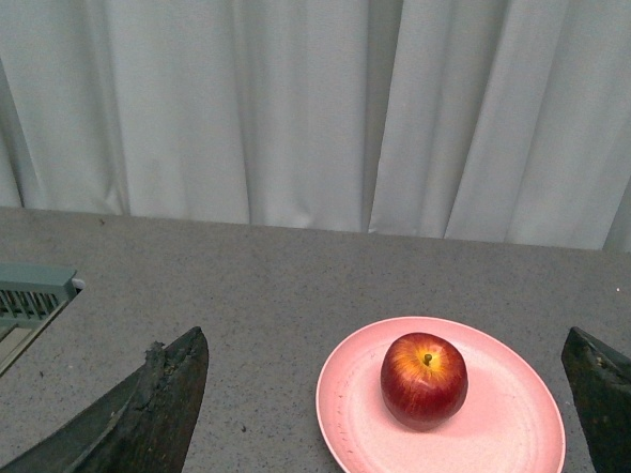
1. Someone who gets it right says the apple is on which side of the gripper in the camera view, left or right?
right
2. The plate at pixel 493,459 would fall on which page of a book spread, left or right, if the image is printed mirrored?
left
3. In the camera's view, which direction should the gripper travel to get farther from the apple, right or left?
left
